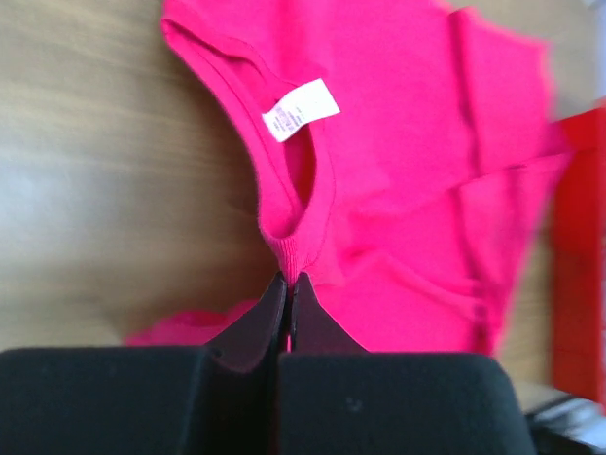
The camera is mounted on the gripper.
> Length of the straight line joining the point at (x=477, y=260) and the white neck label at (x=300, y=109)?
I get 0.315 m.
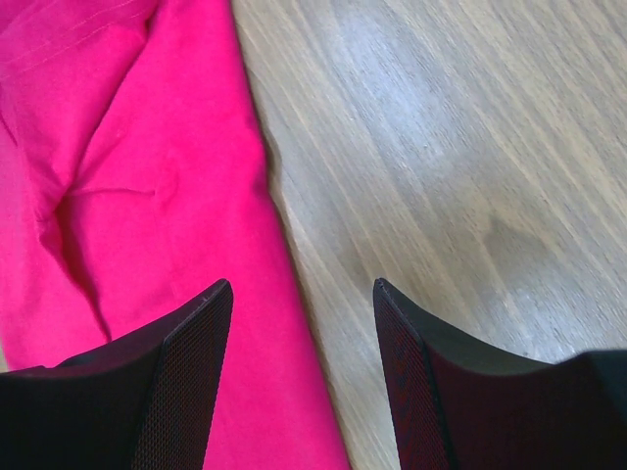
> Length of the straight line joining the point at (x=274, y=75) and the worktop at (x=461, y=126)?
I get 0.102 m.
